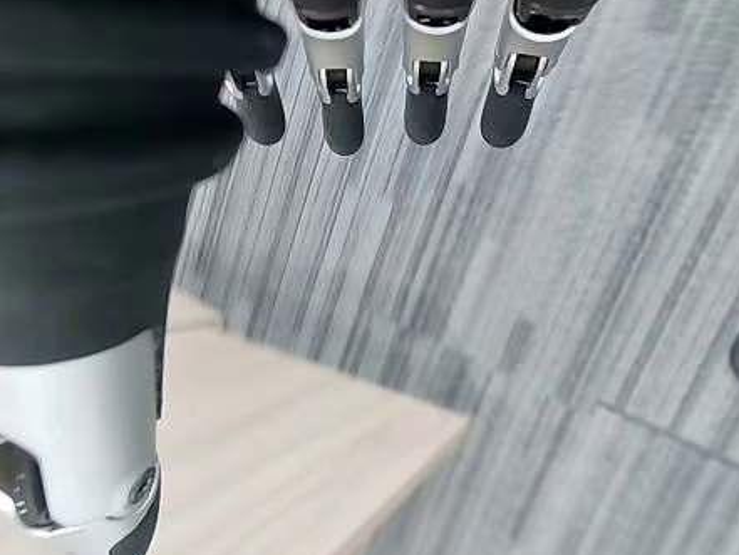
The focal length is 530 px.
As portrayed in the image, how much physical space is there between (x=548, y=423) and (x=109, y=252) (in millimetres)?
614

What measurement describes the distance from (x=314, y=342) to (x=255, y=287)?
4.86 inches

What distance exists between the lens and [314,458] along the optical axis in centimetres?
44.2

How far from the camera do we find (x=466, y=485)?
65.5 centimetres

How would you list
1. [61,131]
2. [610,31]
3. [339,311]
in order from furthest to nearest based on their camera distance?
[339,311], [610,31], [61,131]

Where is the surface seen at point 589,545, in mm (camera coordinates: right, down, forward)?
(232, 286, 605)

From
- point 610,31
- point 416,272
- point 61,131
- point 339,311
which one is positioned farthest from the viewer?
point 339,311

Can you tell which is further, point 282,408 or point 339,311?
point 339,311

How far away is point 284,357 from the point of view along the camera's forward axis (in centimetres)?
67.2

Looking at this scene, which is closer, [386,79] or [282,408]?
[282,408]

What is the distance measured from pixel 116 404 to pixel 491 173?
1.915 feet

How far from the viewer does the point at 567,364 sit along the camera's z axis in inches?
23.71

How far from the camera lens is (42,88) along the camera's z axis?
48 millimetres

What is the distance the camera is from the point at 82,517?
90 millimetres

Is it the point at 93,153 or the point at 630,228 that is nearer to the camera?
the point at 93,153

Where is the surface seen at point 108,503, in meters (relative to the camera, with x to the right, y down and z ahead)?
(-0.046, 0.040, 0.091)

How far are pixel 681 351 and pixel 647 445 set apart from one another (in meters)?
0.102

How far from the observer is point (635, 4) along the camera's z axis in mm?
551

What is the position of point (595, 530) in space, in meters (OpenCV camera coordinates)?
(0.238, 0.268, 0.602)

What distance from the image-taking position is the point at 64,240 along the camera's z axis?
62 mm

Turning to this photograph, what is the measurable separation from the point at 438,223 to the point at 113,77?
2.004 ft

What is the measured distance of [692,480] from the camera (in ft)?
1.849

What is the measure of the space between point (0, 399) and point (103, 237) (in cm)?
3.1
